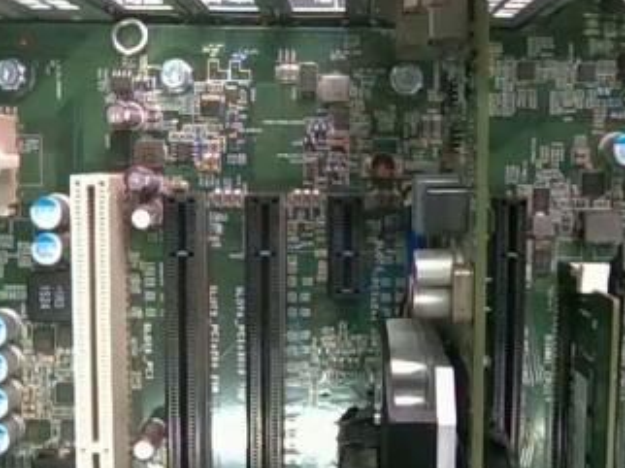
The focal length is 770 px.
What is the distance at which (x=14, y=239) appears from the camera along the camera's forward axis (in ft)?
0.66

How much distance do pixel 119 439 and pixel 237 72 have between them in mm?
97

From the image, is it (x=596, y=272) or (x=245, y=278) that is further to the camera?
(x=245, y=278)

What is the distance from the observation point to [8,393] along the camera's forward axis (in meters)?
0.20

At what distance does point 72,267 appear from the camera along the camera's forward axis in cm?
19.1

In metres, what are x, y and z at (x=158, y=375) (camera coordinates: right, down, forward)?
(-0.039, 0.037, 0.203)

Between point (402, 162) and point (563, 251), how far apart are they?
0.05 metres

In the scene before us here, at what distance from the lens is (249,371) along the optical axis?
203mm

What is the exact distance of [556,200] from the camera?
0.20 meters

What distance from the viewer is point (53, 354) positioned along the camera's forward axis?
203 mm

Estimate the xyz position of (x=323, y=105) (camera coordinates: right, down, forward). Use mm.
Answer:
(3, -33, 196)

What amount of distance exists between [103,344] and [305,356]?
0.165ft

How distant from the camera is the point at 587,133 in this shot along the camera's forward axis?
0.19 metres

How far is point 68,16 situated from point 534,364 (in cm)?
14.7

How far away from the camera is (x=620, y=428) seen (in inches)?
7.84

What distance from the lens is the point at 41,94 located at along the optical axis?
0.20m

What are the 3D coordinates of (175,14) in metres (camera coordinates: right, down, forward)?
(-0.033, -0.054, 0.189)

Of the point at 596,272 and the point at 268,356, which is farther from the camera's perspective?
the point at 268,356

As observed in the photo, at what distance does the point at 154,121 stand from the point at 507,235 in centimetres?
9.4

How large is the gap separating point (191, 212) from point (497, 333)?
0.08m
